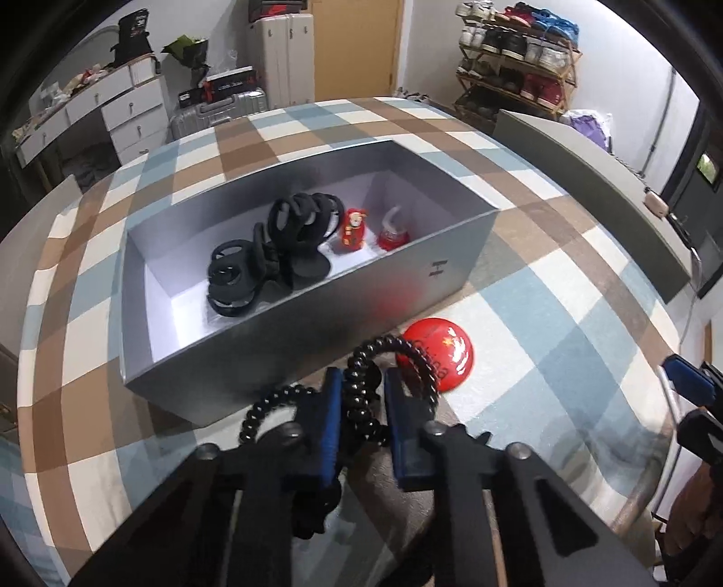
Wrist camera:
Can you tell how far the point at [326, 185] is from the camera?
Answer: 17.0cm
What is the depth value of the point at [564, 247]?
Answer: 21.6cm
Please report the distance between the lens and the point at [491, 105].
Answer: 112.8cm
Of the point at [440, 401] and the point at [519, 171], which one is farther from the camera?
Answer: the point at [519, 171]
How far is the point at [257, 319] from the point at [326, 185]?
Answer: 12.1cm
